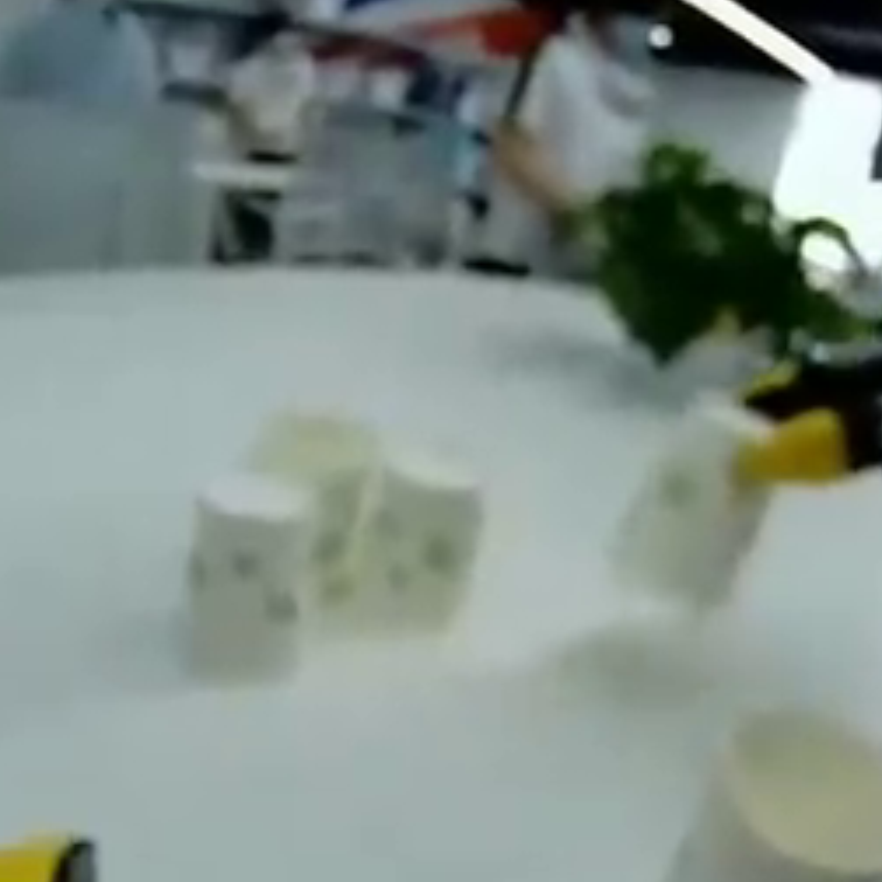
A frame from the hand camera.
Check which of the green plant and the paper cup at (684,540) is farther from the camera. the green plant
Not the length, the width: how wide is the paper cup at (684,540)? 0.055 m
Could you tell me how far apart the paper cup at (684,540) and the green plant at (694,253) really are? 0.516 m
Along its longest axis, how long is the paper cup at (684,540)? 0.091 m
